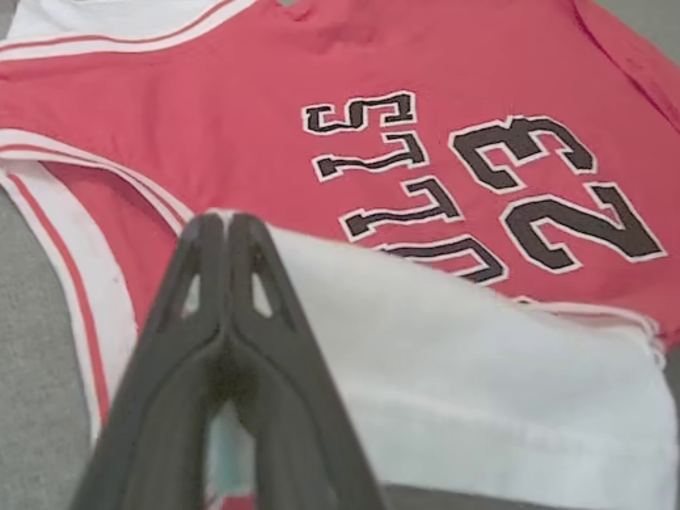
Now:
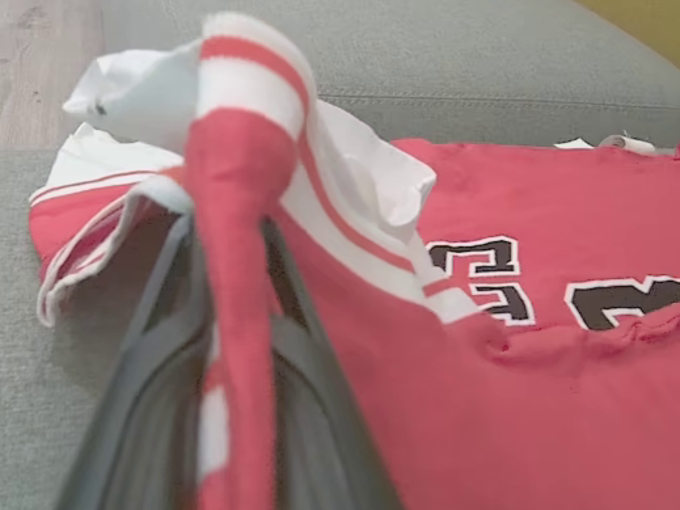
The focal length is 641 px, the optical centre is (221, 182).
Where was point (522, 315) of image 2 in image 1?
[419, 158]
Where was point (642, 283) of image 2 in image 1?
[505, 122]
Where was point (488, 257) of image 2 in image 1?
[393, 108]
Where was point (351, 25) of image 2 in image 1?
out of view
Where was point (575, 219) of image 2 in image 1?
[463, 62]
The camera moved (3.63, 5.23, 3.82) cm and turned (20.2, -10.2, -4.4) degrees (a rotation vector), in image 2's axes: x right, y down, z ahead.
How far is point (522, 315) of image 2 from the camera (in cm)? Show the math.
Same point in image 1: (419, 158)
Lens distortion: small
Without the rotation = (419, 158) rotated by (-20.2, 10.2, 4.4) degrees = (562, 422)
Shift in y = 422 − 315 = 107 px
Pixels from centre = 422 − 182 = 240 px
Depth = (focal length × move down − pixels from centre × move ahead) / shift = (641 × 5.23 − 240 × 3.82) / 107 = (3352.43 − 916.8) / 107 = 2435.63 / 107 = 22.8 cm
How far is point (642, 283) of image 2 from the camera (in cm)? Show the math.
Same point in image 1: (505, 122)
Lens distortion: too large to triangulate
Depth by eye ≈ 25.4 cm
